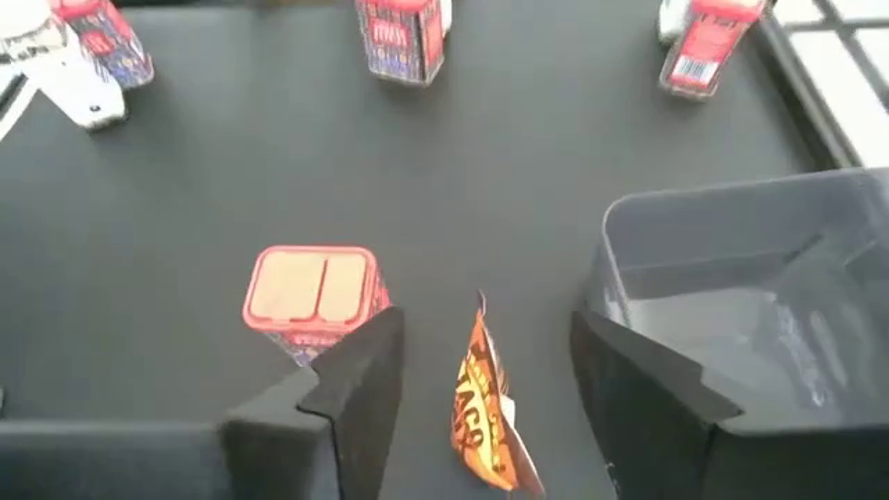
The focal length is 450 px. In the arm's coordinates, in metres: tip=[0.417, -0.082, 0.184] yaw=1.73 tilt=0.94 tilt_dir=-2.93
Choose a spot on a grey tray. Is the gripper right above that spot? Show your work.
Grey tray: pixel (752, 306)
Where the gripper would land: (483, 456)
Gap right in the image ≈ 0.184 m
Gap up in the image ≈ 0.091 m
Image right, in the arm's axes = (cos(yaw), sin(yaw)) = (cos(1.73), sin(1.73)) = (-0.159, 0.987)
Image up, in the arm's axes = (-sin(yaw), cos(yaw)) = (-0.987, -0.159)
Move = gap right × image right + gap up × image up = 0.184 × (-0.159, 0.987) + 0.091 × (-0.987, -0.159) = (-0.119, 0.167) m
Goal = tip + move = (0.417, -0.082) + (-0.119, 0.167) = (0.298, 0.085) m
Length of the move = √((-0.119)² + 0.167²) = 0.205 m
Lined up (within 0.02 m)? 0.205 ≥ 0.02, so no
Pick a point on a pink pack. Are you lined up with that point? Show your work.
Pink pack: pixel (313, 300)
Where the gripper would land: (483, 456)
Gap right in the image ≈ -0.085 m
Gap up in the image ≈ 0.059 m
Image right, in the arm's axes = (cos(yaw), sin(yaw)) = (cos(1.73), sin(1.73)) = (-0.159, 0.987)
Image up, in the arm's axes = (-sin(yaw), cos(yaw)) = (-0.987, -0.159)
Move = gap right × image right + gap up × image up = -0.085 × (-0.159, 0.987) + 0.059 × (-0.987, -0.159) = (-0.045, -0.093) m
Goal = tip + move = (0.417, -0.082) + (-0.045, -0.093) = (0.372, -0.175) m
Length of the move = √((-0.045)² + (-0.093)²) = 0.103 m
Lined up (within 0.02 m)? 0.103 ≥ 0.02, so no
